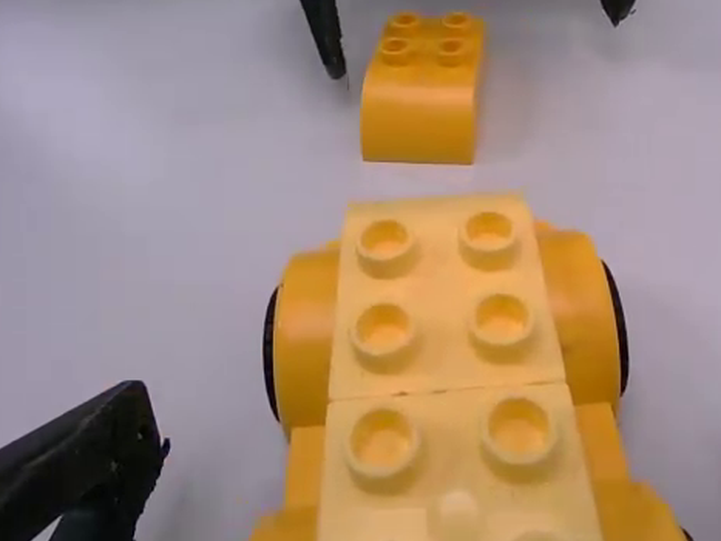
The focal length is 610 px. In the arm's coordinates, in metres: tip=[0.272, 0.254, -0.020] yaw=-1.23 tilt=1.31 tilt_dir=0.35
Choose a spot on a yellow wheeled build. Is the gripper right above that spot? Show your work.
Yellow wheeled build: at (448, 343)
Where the gripper would land: (452, 411)
Gap right in the picture ≈ 0.000 m
Gap up in the picture ≈ 0.000 m
Picture right, in the arm's axes = (cos(yaw), sin(yaw)) = (cos(-1.23), sin(-1.23)) = (0.334, -0.942)
Picture up, in the arm's axes = (-sin(yaw), cos(yaw)) = (0.942, 0.334)
Move = gap right * picture right + gap up * picture up = 0.000 * (0.334, -0.942) + 0.000 * (0.942, 0.334) = (0.000, 0.000) m
New position = tip + move = (0.272, 0.254) + (0.000, 0.000) = (0.272, 0.254) m
Length of the move = sqrt(0.000^2 + 0.000^2) = 0.000 m
Lined up (within 0.02 m)? 0.000 < 0.02, so yes
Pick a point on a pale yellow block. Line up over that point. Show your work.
Pale yellow block: at (474, 469)
Where the gripper would land: (452, 411)
Gap right in the picture ≈ 0.003 m
Gap up in the picture ≈ -0.016 m
Picture right, in the arm's axes = (cos(yaw), sin(yaw)) = (cos(-1.23), sin(-1.23)) = (0.334, -0.942)
Picture up, in the arm's axes = (-sin(yaw), cos(yaw)) = (0.942, 0.334)
Move = gap right * picture right + gap up * picture up = 0.003 * (0.334, -0.942) + (-0.016) * (0.942, 0.334) = (-0.014, -0.008) m
New position = tip + move = (0.272, 0.254) + (-0.014, -0.008) = (0.258, 0.246) m
Length of the move = sqrt((-0.014)^2 + (-0.008)^2) = 0.016 m
Lined up already (within 0.02 m)? 0.016 < 0.02, so yes
